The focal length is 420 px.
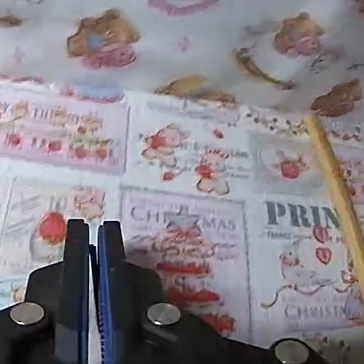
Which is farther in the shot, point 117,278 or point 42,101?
point 42,101

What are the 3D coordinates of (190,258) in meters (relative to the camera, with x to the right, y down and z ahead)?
(0.004, 0.030, 0.161)

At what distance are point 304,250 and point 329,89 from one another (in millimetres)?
85

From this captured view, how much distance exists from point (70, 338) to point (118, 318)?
0.011 m

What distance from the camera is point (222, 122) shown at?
20.1 centimetres

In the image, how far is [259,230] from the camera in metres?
0.177

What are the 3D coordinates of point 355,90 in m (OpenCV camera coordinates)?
(0.098, -0.046, 0.212)

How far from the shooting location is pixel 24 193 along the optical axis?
151 millimetres

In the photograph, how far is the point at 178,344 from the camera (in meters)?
0.076

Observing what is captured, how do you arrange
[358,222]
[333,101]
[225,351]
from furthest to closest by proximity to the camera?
1. [333,101]
2. [358,222]
3. [225,351]

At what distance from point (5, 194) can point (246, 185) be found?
0.103 metres

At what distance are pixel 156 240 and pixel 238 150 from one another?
0.063 meters

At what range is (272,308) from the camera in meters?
0.161

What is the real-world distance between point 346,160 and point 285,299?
3.58 inches

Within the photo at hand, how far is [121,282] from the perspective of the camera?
0.095 m

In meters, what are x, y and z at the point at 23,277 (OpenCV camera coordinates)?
(-0.054, 0.035, 0.136)

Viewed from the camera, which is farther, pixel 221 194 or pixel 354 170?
pixel 354 170

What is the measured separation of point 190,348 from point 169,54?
133mm

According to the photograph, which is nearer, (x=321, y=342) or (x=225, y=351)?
(x=225, y=351)

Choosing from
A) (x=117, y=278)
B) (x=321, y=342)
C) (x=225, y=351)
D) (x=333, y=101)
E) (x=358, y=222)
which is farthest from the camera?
(x=333, y=101)

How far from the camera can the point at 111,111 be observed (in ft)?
0.602

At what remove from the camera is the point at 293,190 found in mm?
194

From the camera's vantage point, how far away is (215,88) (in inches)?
7.81
